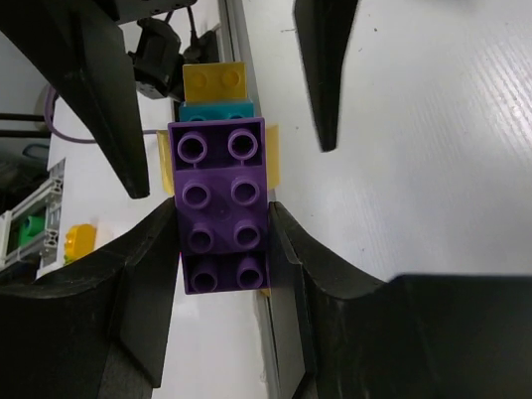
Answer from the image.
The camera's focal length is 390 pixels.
[INFO] estimated width of the purple lego seen at (218, 161): 1.2 in
[INFO] the purple lego seen at (218, 161) overall length: 2.3 in
[INFO] nearest pick (the purple lego seen at (218, 161), the teal lego seen at (232, 110)): the purple lego
